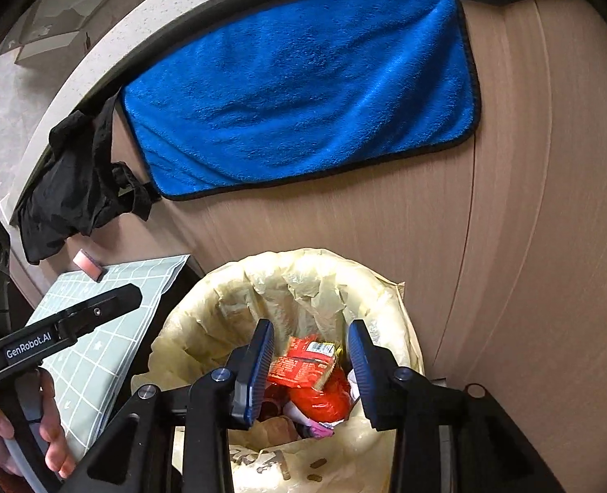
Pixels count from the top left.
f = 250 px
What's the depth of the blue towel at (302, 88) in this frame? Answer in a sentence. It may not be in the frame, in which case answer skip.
The camera is separated from the blue towel at (302, 88) by 185 millimeters.
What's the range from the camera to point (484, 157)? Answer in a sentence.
Point (484, 157) has a depth from the camera of 192 millimeters.
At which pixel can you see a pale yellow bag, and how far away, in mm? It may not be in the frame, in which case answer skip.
(212, 310), 254 millimeters
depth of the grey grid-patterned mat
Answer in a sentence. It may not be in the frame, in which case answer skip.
The range from the camera to the grey grid-patterned mat is 222 millimeters.
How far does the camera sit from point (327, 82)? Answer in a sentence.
Relative to the camera, point (327, 82) sits at a depth of 179 millimeters.
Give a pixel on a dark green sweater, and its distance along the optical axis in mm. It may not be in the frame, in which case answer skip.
skip
